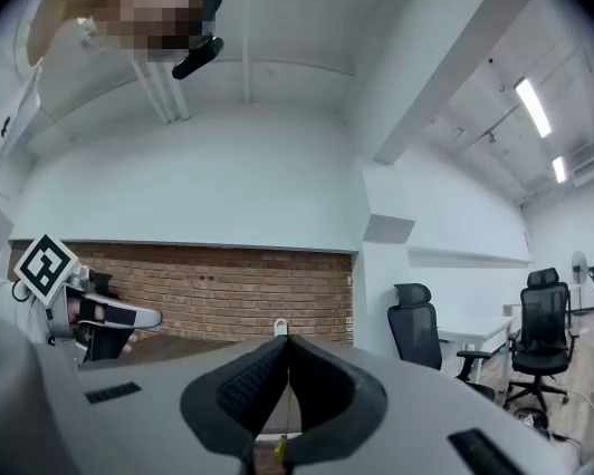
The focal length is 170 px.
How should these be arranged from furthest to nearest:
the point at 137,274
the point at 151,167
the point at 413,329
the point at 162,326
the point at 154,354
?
the point at 151,167, the point at 137,274, the point at 162,326, the point at 413,329, the point at 154,354

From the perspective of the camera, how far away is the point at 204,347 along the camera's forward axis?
804 millimetres

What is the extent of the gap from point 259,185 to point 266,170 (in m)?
0.162

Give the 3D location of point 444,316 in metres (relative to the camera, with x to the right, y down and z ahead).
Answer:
(1.497, 0.755, 1.266)

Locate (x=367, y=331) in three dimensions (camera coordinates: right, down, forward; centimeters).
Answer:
(46.6, 60.6, 95.1)

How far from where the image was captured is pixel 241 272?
114.4 centimetres

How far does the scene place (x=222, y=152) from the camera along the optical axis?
1307mm

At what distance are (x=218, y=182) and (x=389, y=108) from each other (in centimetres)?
135.9

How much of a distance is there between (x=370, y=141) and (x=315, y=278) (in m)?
1.198

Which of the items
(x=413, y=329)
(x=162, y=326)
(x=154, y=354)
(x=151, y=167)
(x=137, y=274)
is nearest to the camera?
(x=154, y=354)

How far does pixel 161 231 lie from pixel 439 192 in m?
2.696

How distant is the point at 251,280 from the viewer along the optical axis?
1.136 metres

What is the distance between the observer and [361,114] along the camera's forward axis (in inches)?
53.41

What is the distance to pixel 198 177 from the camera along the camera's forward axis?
119.3 centimetres

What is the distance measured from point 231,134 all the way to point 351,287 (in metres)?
1.691

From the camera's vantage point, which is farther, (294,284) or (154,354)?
(294,284)

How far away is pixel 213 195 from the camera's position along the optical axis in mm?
1161

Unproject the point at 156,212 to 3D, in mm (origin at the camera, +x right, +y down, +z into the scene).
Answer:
(-1049, -210, 1051)

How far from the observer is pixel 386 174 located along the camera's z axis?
1209 millimetres

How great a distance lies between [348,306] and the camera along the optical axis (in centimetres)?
117.8

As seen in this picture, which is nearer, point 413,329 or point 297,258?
point 413,329

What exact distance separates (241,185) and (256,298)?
32.86 inches

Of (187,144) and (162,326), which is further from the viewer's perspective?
(187,144)
